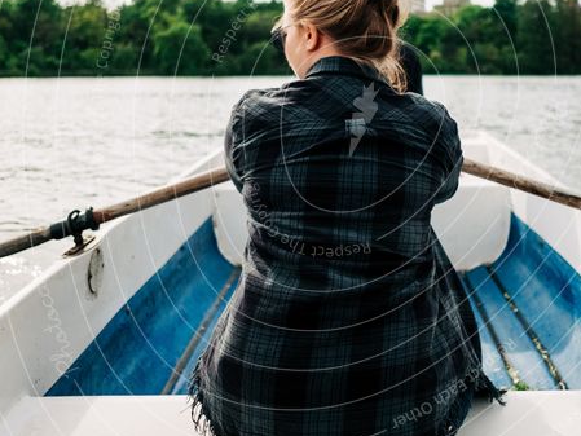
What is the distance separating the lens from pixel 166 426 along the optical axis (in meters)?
2.13

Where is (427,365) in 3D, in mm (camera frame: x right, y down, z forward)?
(320, 340, 1566)

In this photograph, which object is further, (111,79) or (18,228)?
(111,79)

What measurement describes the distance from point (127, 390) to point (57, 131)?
53.3 feet

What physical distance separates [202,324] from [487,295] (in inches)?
71.4

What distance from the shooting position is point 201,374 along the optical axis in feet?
5.94

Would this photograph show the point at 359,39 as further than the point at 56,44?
No

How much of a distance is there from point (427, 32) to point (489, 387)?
4.58 meters

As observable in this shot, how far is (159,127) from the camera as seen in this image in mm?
20161

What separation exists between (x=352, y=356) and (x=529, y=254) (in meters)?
3.27

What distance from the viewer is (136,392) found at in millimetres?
3053

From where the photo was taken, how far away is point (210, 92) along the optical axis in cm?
3167

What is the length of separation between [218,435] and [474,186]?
3.58 metres

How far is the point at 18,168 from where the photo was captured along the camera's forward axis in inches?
473

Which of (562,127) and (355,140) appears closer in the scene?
(355,140)

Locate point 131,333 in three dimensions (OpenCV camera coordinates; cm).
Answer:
(-74, 53, 331)

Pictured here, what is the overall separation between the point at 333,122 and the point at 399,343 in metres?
0.52

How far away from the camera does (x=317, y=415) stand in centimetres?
153

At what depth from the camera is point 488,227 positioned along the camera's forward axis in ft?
15.9

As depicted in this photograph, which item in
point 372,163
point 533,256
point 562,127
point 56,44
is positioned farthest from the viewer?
point 562,127

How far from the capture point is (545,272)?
4.09 m

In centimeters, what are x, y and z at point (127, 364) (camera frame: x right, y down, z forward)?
(-71, 64, 315)

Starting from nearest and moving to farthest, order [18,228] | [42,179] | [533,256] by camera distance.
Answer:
[533,256] < [18,228] < [42,179]
